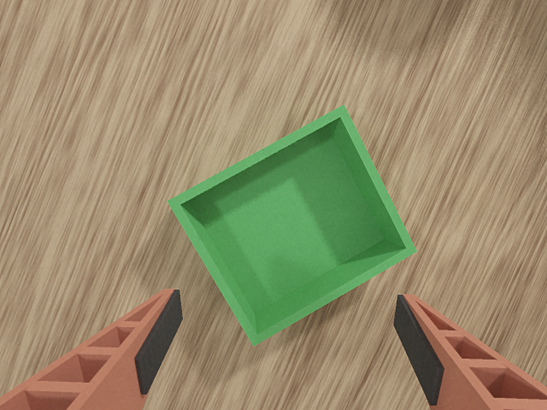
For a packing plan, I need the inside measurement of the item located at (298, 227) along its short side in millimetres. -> 69 mm.
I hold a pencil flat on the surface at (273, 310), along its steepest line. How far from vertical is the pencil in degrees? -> 0°.
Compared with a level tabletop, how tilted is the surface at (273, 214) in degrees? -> 0°.
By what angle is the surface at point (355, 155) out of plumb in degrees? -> 1°.
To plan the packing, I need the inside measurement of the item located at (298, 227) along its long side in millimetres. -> 81 mm.
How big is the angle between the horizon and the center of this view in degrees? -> 82°.
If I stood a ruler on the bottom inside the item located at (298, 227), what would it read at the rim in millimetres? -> 24 mm.
